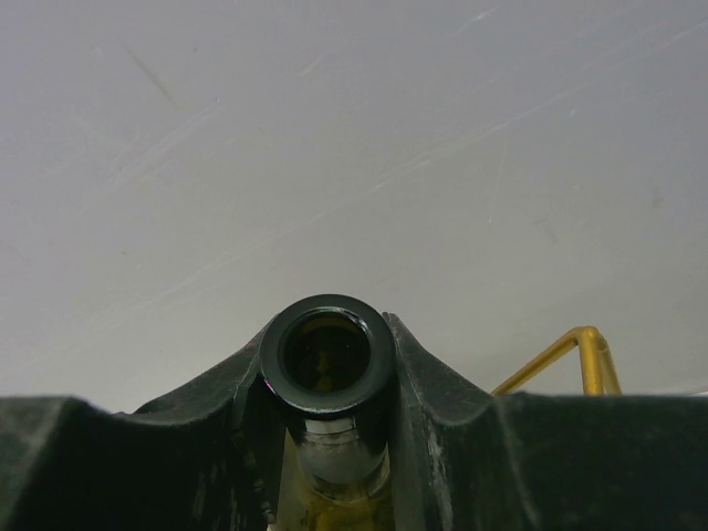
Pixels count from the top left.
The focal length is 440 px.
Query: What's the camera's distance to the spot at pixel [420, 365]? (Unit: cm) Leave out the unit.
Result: 9.7
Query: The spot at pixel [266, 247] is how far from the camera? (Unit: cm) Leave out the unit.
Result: 21.9
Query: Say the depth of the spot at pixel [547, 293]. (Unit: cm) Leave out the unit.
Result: 23.1
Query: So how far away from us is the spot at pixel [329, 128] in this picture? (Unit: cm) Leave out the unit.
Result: 17.2
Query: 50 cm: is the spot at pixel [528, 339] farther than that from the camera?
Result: nope
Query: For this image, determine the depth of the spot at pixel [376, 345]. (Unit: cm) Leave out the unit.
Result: 10.7
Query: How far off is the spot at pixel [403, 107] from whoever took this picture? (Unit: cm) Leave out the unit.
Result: 16.5
